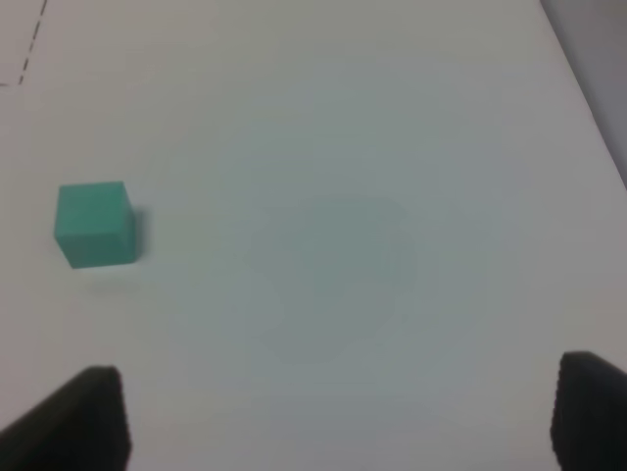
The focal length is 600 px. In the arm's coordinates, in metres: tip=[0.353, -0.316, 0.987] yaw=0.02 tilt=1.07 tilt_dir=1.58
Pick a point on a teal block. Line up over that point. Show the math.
Teal block: at (94, 224)
Spot straight below the gripper: below the image
Error right in the image ≈ -0.131 m
Error up in the image ≈ 0.196 m
Image right, in the arm's axes = (cos(yaw), sin(yaw)) = (cos(0.02), sin(0.02)) = (1.000, 0.020)
Image up, in the arm's axes = (-sin(yaw), cos(yaw)) = (-0.020, 1.000)
Move = error right × image right + error up × image up = -0.131 × (1.000, 0.020) + 0.196 × (-0.020, 1.000) = (-0.135, 0.193) m
Target = tip + move = (0.353, -0.316) + (-0.135, 0.193) = (0.218, -0.123) m
Distance to move = √((-0.135)² + 0.193²) = 0.236 m
Already lined up (within 0.02 m)? 0.236 ≥ 0.02, so no
